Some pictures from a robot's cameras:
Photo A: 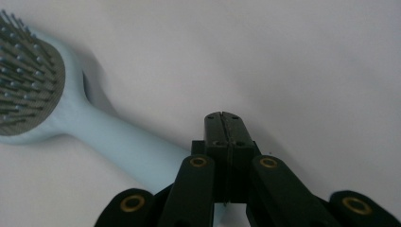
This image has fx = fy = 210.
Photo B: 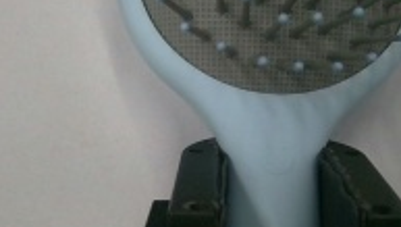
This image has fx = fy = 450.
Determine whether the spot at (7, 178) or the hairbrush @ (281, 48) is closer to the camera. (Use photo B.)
hairbrush @ (281, 48)

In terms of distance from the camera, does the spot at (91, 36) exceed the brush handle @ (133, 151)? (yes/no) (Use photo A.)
Yes.

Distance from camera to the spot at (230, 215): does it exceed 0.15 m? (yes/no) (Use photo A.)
No.

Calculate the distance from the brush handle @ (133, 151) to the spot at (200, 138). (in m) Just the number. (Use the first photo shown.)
0.040

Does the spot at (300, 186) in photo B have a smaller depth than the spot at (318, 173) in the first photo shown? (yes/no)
Yes.

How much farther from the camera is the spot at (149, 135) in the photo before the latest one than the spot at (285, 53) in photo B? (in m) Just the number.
0.039

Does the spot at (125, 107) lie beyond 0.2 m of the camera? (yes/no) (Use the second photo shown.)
No.

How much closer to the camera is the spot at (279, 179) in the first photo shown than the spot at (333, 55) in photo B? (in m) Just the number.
0.022

